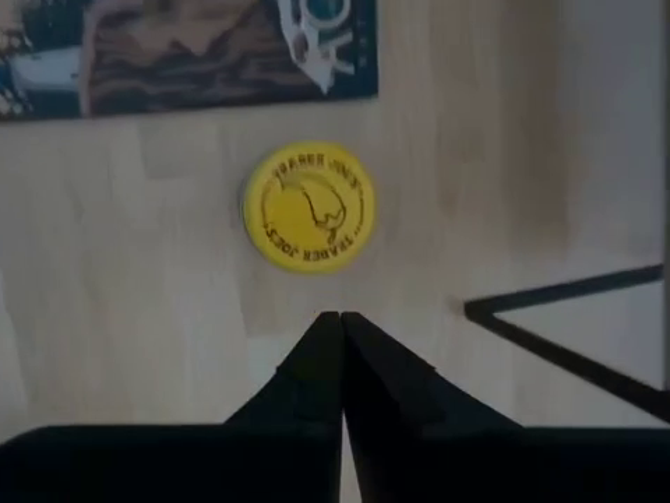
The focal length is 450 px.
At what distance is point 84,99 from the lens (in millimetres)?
227

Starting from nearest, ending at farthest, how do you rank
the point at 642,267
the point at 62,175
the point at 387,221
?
the point at 62,175 < the point at 387,221 < the point at 642,267

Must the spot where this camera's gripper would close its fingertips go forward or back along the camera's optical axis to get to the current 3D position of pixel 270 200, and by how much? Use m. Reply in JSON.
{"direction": "forward", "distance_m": 0.143}

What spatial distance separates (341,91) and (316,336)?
0.655 feet

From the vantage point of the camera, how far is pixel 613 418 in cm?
33.6

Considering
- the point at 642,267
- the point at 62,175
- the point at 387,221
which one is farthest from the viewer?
the point at 642,267

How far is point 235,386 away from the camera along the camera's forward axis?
0.883 feet

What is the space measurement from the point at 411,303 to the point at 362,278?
3.6 cm

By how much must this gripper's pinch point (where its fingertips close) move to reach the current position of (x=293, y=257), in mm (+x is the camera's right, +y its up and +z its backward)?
(-25, 15, -151)

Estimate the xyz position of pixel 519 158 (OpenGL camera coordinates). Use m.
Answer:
(0.115, 0.058, -0.294)

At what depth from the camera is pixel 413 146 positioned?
10.91 inches

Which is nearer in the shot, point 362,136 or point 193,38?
point 193,38

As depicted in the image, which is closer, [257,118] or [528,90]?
[257,118]

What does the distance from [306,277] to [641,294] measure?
235 mm

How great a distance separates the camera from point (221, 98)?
0.796ft

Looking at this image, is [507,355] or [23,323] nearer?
[23,323]

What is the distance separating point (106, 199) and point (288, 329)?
128 millimetres

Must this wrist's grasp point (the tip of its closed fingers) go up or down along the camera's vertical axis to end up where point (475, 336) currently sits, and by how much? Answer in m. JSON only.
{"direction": "down", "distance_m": 0.036}

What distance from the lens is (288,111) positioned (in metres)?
0.256

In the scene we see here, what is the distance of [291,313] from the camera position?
0.892ft

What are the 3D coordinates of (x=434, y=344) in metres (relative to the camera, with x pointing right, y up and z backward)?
(0.063, -0.059, -0.296)

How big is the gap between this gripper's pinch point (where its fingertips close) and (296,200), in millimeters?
156

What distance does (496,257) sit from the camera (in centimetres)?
29.9

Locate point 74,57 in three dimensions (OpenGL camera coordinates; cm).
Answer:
(-13.5, 10.0, -22.3)

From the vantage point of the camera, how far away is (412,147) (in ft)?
0.909

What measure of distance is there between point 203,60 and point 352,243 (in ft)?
0.426

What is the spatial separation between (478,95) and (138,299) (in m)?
0.235
